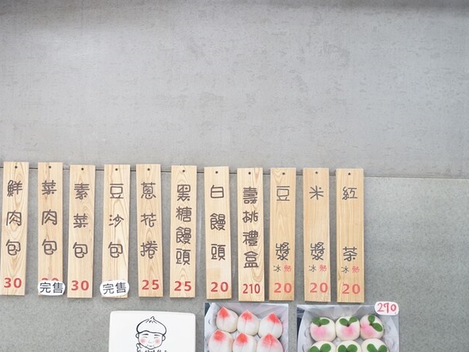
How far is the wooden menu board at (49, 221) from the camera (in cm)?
278.0
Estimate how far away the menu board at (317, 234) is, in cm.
278.0
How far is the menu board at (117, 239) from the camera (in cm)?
265.8
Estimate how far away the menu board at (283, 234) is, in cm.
278.0
